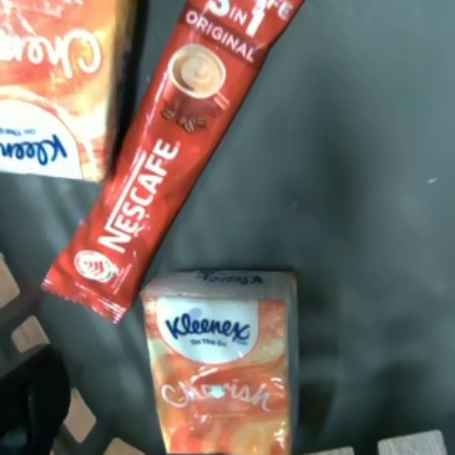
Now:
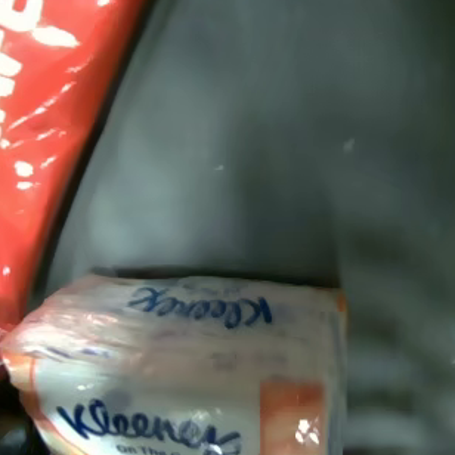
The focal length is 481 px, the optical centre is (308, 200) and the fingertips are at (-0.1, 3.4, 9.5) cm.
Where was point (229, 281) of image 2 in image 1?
[240, 271]
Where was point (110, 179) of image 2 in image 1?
[187, 223]
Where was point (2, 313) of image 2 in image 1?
[124, 293]
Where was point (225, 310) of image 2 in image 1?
[240, 279]
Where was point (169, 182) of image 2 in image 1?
[215, 225]
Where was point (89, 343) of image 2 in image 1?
[180, 291]
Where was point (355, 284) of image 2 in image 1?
[303, 275]
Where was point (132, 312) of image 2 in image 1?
[197, 281]
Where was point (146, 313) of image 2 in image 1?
[204, 281]
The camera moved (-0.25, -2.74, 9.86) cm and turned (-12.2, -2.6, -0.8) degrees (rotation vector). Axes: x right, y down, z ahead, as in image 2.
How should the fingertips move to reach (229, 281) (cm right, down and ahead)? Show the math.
In image 1: (240, 271)
Lens distortion: small
Corrected for the turn = (240, 271) rotated by (12.2, 2.6, 0.8) degrees = (262, 167)
Parallax in y = 167 - 281 = -114 px
Pixels from centre = 167 - 200 = -33 px
Depth = (focal length * move down - pixels from centre * move ahead) / parallax = (481 * (-2.74) - (-33) * 9.86) / (-114) = (-1317.94 - (-325.38)) / (-114) = -992.56 / (-114) = 8.7 cm
Right of the camera = (x - centre x) * depth / focal length = (229 - 308) * 8.7 / 481 = -1.4 cm
Down from the camera = (y - centre y) * depth / focal length = (281 - 200) * 8.7 / 481 = 1.5 cm
Offset = (right, down, depth) - fingertips = (-1.4, 1.5, 8.7) - (-0.1, 3.4, 9.5) = (-1.3, -1.9, -0.8) cm
Is that point where the fingertips would close? no
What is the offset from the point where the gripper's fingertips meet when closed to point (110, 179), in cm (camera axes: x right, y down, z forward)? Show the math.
In image 1: (187, 223)
Lens distortion: small
Corrected for the turn = (187, 223) rotated by (12.2, 2.6, 0.8) degrees = (209, 119)
Parallax in x = 209 - 110 = 99 px
Pixels from centre = 209 - 308 = -99 px
Depth = (focal length * move right - pixels from centre * move ahead) / parallax = (481 * (-0.25) - (-99) * 9.86) / 99 = (-120.25 - (-976.14)) / 99 = 855.89 / 99 = 8.6 cm
Right of the camera = (x - centre x) * depth / focal length = (110 - 308) * 8.6 / 481 = -3.5 cm
Down from the camera = (y - centre y) * depth / focal length = (179 - 200) * 8.6 / 481 = -0.4 cm
Offset = (right, down, depth) - fingertips = (-3.5, -0.4, 8.6) - (-0.1, 3.4, 9.5) = (-3.4, -3.8, -0.9) cm
Is that point where the fingertips would close? no
